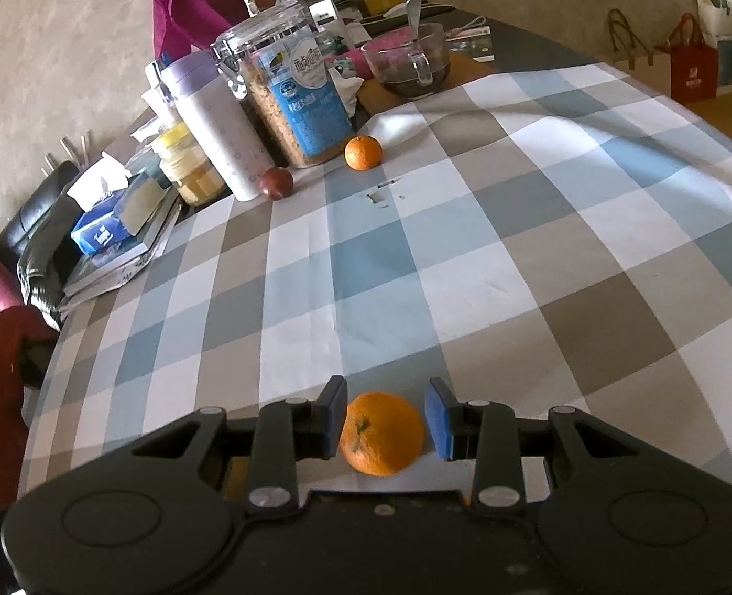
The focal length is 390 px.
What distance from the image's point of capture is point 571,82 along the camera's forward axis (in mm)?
361

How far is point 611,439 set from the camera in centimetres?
6.8

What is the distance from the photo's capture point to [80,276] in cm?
51.5

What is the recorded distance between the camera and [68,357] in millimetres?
411

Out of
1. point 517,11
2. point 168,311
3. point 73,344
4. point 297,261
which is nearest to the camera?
point 297,261

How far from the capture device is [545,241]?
242mm

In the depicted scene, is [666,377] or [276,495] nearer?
[276,495]

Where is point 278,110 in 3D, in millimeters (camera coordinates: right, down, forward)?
(-94, -195, 372)

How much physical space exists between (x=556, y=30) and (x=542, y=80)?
1320 mm

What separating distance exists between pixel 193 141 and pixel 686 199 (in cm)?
52.4

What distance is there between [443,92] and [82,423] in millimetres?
544

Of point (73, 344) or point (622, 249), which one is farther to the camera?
point (73, 344)

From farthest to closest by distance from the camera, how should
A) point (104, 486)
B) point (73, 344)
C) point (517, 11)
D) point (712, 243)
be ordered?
point (517, 11) > point (73, 344) > point (712, 243) > point (104, 486)

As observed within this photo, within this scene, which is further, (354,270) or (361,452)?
(354,270)

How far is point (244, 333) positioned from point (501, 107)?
1.101ft

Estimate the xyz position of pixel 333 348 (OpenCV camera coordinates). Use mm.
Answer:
(-21, 33, 256)

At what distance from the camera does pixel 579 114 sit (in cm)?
31.7

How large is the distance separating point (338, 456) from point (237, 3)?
113.2cm

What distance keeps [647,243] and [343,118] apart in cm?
33.7

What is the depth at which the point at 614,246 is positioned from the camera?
0.217 meters

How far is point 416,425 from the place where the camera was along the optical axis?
17.8 centimetres

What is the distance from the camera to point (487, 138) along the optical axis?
340 millimetres

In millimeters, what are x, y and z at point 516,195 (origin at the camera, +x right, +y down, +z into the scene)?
(116, -78, 279)
